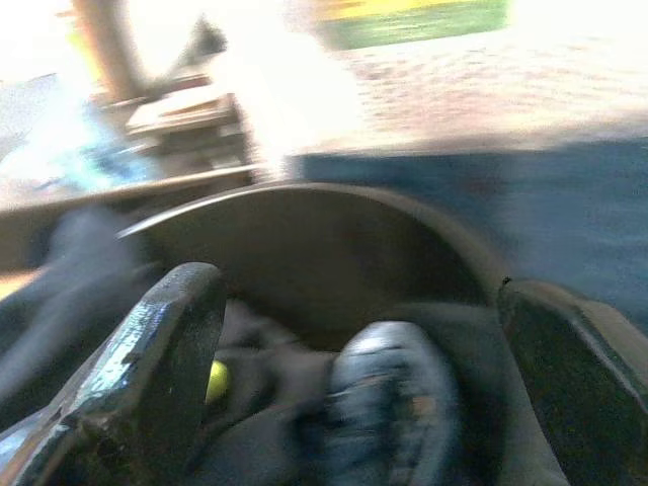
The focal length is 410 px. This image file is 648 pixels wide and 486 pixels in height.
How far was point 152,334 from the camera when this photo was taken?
0.07 meters

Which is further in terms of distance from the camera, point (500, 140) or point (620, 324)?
point (500, 140)

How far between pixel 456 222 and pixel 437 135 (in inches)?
2.07

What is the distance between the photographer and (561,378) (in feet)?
0.25

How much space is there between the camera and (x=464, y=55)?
201mm

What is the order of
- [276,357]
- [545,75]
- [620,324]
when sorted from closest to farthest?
[620,324]
[545,75]
[276,357]

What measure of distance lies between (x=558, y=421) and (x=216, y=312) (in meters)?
0.07

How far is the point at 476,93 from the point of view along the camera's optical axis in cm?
21.1

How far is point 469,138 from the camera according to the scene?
233mm

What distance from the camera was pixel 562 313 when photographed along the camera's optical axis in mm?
74

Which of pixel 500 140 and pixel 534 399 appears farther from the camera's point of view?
pixel 500 140

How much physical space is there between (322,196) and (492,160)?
4.32 inches

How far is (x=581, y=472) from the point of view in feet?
0.24

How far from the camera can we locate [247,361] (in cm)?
24.7

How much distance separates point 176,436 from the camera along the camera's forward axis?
0.235 ft

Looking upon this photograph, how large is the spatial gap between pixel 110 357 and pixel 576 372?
0.254ft

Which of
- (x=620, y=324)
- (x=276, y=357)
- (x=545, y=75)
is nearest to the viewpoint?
(x=620, y=324)

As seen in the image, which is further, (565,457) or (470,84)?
(470,84)

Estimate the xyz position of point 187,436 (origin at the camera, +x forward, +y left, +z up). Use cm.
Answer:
(7.8, 2.7, -3.7)

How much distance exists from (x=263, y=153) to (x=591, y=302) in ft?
0.81

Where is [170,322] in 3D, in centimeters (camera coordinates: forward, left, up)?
(6.9, 2.6, -1.4)

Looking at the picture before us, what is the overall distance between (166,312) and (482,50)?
19.3cm

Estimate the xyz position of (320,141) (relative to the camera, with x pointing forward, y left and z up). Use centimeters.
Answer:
(26.6, 0.5, 6.5)
